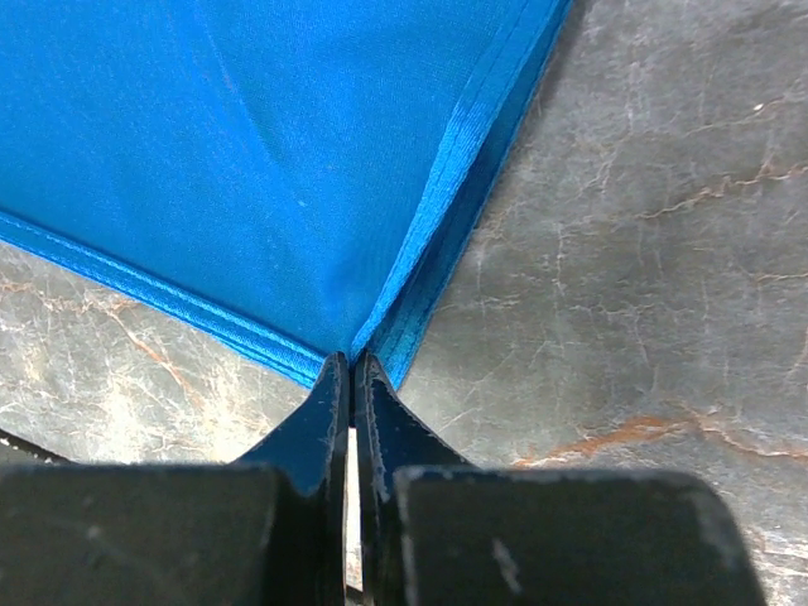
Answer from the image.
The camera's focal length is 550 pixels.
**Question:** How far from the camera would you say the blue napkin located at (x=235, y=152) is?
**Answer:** Estimated at 15.9 cm.

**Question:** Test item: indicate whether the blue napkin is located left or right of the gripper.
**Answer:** Should be left.

